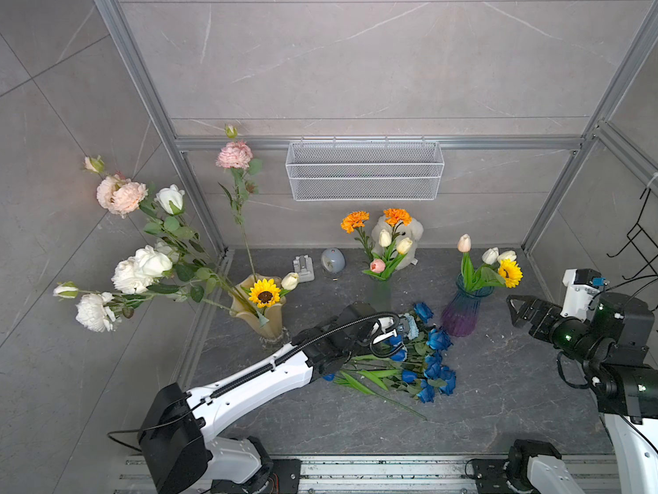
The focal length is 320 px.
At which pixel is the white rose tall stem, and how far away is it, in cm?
(170, 197), 70.2 cm
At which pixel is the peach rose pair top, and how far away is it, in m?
(119, 194), 0.625 m
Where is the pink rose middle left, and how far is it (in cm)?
(234, 155), 74.8 cm
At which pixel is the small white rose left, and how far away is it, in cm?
(92, 311), 52.6 cm
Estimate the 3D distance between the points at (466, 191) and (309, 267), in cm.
60.2
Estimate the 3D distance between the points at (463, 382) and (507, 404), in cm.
12.3
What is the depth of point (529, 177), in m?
1.056
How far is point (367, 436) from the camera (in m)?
0.811
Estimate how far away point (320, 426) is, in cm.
83.1
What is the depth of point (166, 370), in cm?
90.4
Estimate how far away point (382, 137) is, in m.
0.923
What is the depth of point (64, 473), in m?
0.616
